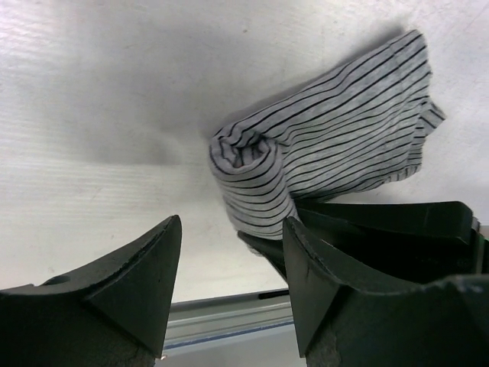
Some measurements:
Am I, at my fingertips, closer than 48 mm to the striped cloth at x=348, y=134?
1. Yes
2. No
2.

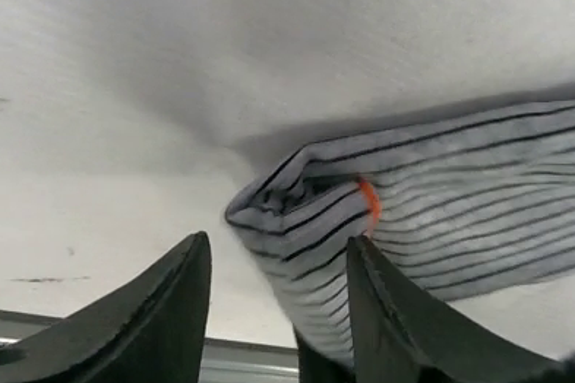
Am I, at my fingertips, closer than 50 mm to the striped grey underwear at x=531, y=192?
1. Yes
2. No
2.

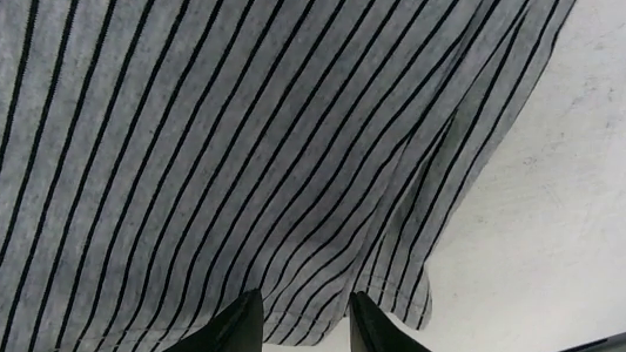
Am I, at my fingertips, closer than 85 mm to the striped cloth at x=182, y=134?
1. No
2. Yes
2.

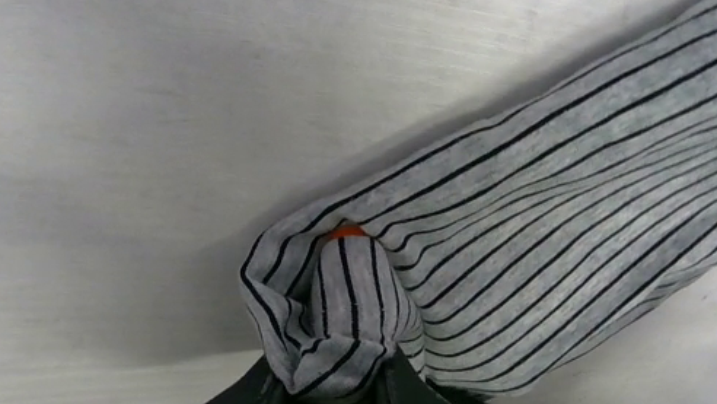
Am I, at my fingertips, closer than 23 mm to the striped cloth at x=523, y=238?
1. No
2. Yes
1.

